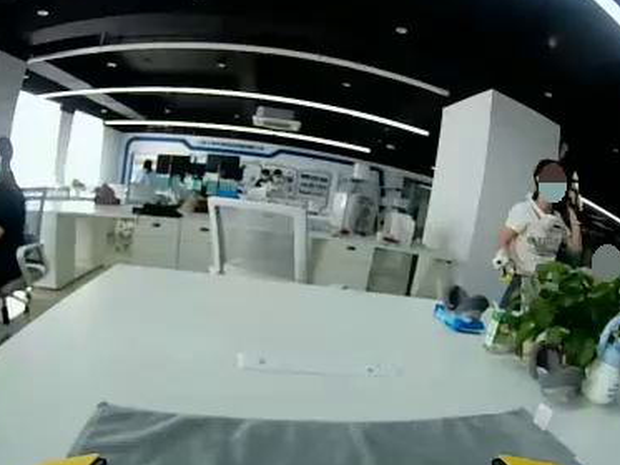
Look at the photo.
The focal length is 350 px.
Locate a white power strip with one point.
(310, 364)
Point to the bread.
I don't see the bread anywhere in the frame.
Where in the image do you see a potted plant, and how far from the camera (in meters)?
(567, 313), 0.638 metres
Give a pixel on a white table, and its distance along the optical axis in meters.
(226, 321), 0.753 metres
